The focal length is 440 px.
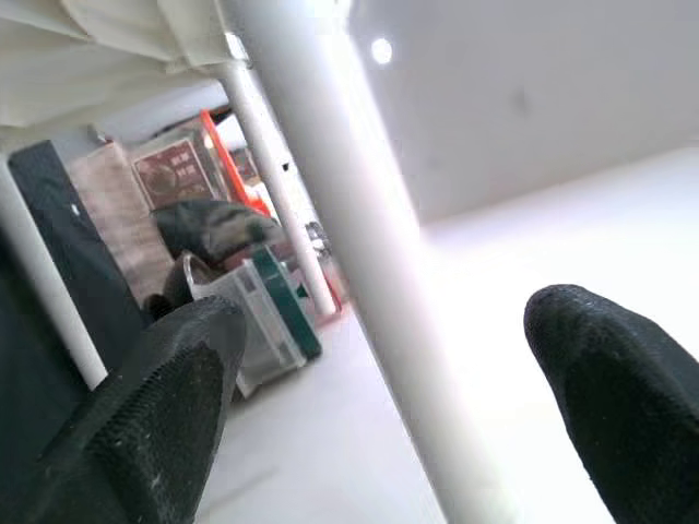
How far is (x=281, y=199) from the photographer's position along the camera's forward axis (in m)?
0.704

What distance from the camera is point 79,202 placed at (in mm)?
846

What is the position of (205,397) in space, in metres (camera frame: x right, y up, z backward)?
(-0.026, -0.025, -0.078)

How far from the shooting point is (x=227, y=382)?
0.090m

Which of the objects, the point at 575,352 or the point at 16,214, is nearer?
the point at 575,352

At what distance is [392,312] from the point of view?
0.134m

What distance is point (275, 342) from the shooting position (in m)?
0.983

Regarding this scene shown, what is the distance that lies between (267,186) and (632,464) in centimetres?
67.1

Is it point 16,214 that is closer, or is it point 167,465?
point 167,465

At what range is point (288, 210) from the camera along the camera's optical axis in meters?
0.708

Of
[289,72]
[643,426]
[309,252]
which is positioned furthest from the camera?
[309,252]

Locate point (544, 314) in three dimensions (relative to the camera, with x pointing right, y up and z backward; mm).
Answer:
(40, -13, -92)

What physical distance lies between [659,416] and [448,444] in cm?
8.7

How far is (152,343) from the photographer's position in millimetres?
75

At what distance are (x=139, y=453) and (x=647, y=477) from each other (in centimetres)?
7.3

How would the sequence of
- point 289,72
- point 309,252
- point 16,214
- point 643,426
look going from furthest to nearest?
point 309,252 → point 16,214 → point 289,72 → point 643,426

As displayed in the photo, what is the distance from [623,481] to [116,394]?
78mm

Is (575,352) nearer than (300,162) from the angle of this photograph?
Yes

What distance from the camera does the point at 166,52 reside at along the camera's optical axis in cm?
45.0

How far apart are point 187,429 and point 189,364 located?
0.034 feet

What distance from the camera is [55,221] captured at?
74.4 cm

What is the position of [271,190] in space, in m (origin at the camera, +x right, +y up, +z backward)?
(-0.126, 0.103, -0.700)

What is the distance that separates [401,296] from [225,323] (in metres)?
0.060
